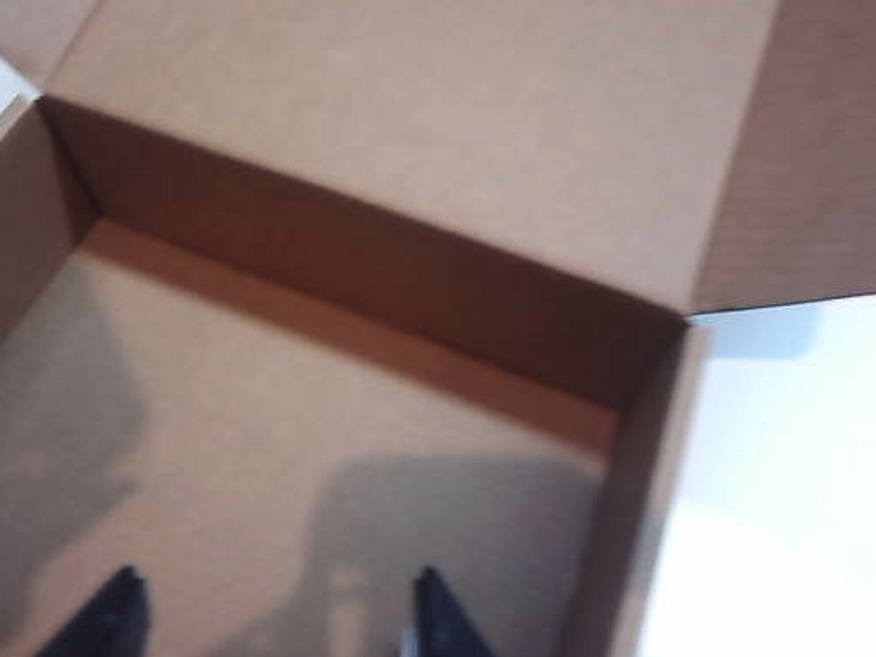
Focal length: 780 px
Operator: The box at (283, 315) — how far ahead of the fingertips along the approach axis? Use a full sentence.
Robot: The box at (283, 315) lies ahead of the gripper tips, along the gripper axis, by 0.157 meters.
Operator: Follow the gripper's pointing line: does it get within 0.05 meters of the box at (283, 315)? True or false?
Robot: False
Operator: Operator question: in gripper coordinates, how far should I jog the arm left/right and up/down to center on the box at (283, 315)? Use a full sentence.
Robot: The sideways and vertical offset from the gripper's axis to the box at (283, 315) is 0.020 meters left and 0.061 meters down.
